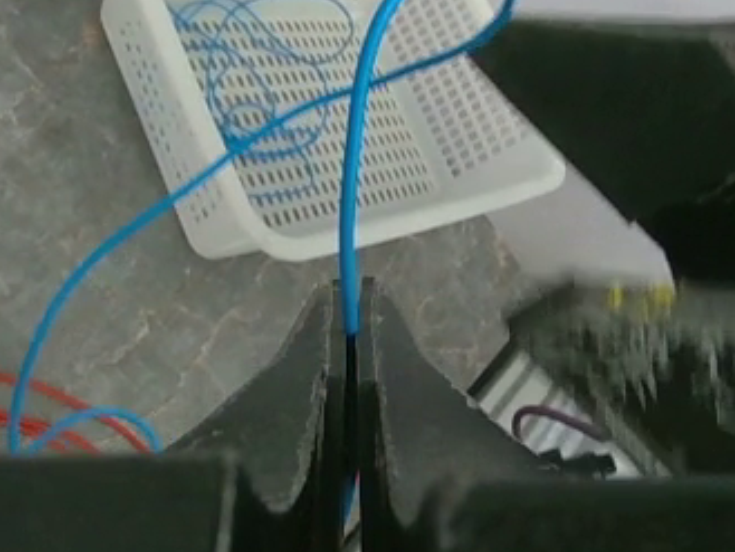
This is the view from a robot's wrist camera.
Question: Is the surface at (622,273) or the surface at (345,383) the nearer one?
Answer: the surface at (345,383)

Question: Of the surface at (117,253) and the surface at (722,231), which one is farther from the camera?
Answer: the surface at (117,253)

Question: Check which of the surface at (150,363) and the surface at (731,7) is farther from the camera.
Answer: the surface at (731,7)

